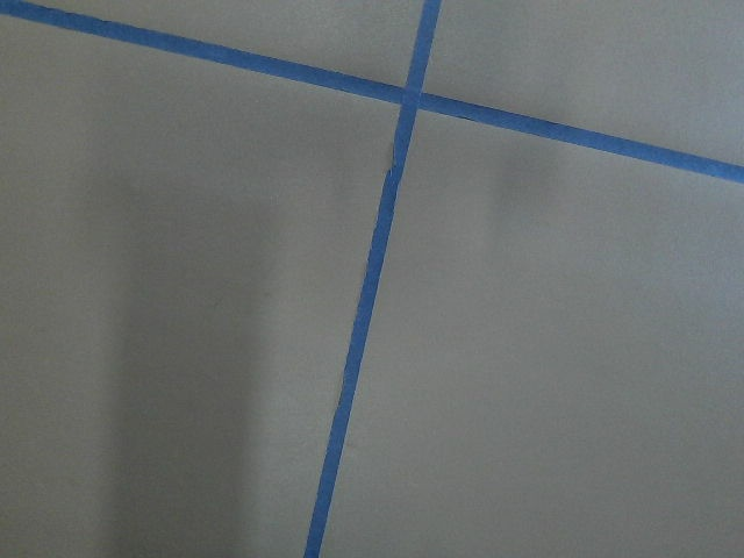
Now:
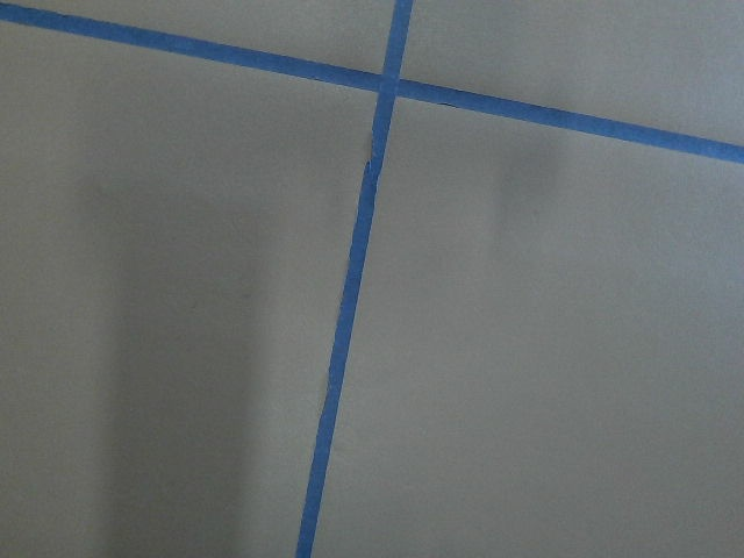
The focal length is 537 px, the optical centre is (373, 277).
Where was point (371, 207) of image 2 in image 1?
[390, 214]
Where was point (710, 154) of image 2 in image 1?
[714, 173]
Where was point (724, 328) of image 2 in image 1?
[723, 340]
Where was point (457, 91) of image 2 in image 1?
[476, 106]
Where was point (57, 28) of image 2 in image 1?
[96, 32]
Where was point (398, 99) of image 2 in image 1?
[419, 111]
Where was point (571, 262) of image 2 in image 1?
[579, 272]
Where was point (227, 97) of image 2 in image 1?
[256, 104]
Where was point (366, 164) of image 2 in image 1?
[387, 172]
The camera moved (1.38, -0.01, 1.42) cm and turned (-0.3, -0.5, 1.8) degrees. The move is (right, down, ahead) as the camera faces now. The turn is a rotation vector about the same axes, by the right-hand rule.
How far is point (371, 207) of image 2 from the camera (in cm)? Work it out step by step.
Match in image 1: (390, 214)
Lens distortion: small
Corrected for the turn = (390, 214) rotated by (0.3, 0.5, -1.8) degrees = (393, 211)
Parallax in x = 393 − 371 = 22 px
Pixels from centre = 393 − 373 = 20 px
Depth = (focal length × move right − pixels from centre × move ahead) / parallax = (537 × 1.38 − 20 × 1.42) / 22 = (741.06 − 28.4) / 22 = 712.66 / 22 = 32.4 cm
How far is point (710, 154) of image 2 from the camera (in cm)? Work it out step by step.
Match in image 1: (714, 173)
Lens distortion: small
Corrected for the turn = (714, 173) rotated by (0.3, 0.5, -1.8) degrees = (717, 159)
Parallax in x = 717 − 710 = 7 px, too small to triangulate
Estimated depth ≈ 32.6 cm
